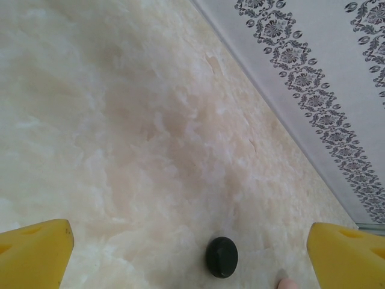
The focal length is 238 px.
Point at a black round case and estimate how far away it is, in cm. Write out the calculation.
Pixel: (222, 257)
Opposite edges: (221, 237), (221, 277)
Apparent span = 277 - 237 = 40 px
Physical span ≈ 4.8 cm
Depth = focal length · physical span / apparent span = 238 · 4.8 / 40 = 28.6 cm
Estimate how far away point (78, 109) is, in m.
0.227
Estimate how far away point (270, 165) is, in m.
0.449
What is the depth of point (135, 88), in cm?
27.5
